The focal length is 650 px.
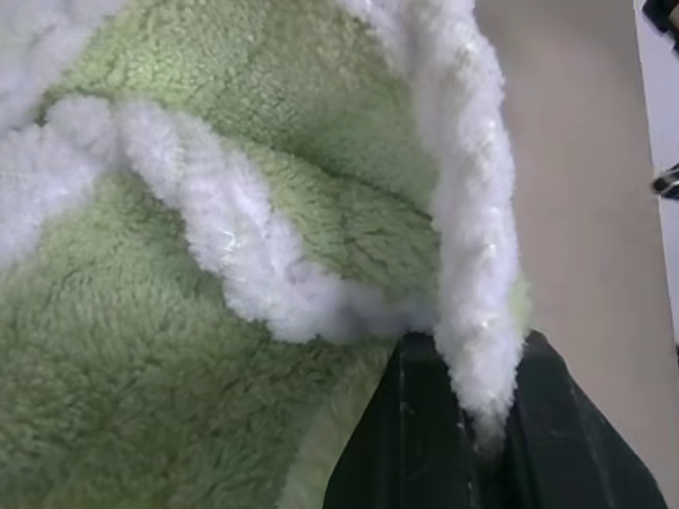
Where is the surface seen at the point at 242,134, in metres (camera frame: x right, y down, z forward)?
(-0.014, -0.017, 0.094)

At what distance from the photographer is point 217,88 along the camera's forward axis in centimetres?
9.2

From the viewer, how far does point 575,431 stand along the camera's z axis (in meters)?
0.062

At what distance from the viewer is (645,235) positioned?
0.921ft

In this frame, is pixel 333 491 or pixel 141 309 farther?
pixel 141 309

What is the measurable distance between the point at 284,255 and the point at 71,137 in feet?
0.106

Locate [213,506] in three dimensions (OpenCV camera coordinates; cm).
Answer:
(-1.6, 3.2, 8.3)

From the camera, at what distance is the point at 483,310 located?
6.7cm

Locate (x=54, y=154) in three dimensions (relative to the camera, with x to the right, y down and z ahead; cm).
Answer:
(-3.7, -1.3, 8.9)

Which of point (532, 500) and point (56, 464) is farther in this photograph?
point (56, 464)

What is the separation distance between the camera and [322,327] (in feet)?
0.287

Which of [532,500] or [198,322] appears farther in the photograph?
[198,322]

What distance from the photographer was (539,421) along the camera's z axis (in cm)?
6.3

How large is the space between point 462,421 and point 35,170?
2.50 inches

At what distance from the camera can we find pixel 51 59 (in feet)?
0.295

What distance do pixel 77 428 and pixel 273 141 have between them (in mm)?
46

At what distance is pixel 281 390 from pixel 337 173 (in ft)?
0.104

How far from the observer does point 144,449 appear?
0.279ft

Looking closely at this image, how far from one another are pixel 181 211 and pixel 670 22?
0.535ft

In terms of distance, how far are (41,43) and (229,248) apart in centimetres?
3.8

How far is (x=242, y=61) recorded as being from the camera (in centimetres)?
9.0
